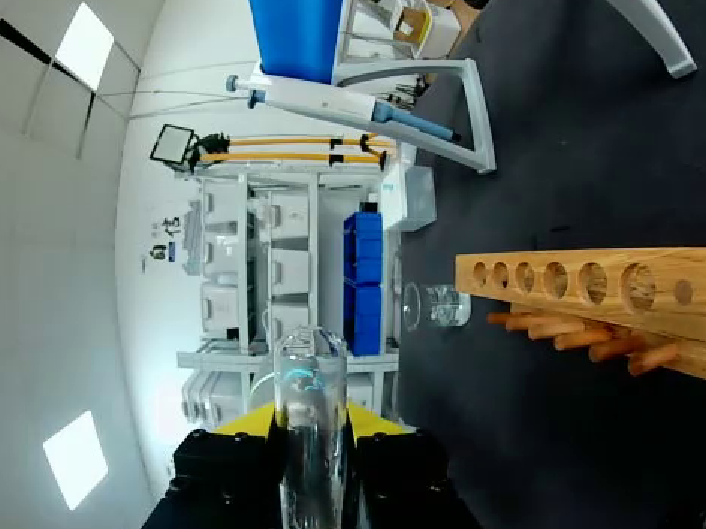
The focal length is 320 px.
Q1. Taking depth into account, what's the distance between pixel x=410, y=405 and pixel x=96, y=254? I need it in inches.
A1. Somewhere around 96.9 inches.

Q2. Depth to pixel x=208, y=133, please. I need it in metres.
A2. About 2.245 metres.

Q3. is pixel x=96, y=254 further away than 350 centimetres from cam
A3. No

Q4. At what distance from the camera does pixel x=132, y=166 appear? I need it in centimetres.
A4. It's about 214.4 centimetres away.

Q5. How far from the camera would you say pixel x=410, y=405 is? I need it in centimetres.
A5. 64.5 centimetres.

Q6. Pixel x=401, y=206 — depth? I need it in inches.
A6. Looks like 21.1 inches.

